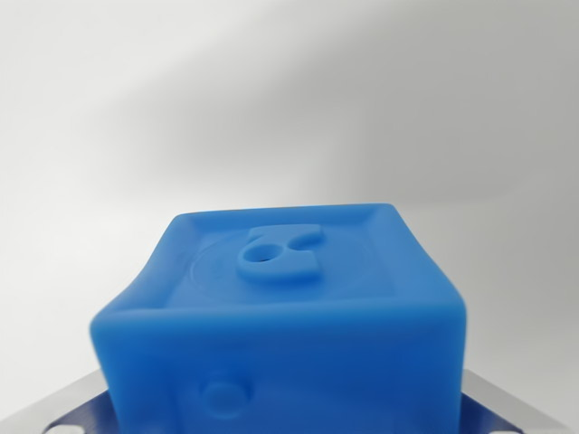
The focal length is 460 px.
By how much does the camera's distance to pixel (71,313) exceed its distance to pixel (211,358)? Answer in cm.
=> Estimated 14.5 centimetres.
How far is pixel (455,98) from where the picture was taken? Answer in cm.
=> That's 18.9 centimetres.
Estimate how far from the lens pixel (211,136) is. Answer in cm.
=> About 19.3 centimetres.
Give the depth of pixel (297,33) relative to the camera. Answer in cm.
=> It's roughly 18.1 centimetres from the lens.
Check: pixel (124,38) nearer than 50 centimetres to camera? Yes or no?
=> yes
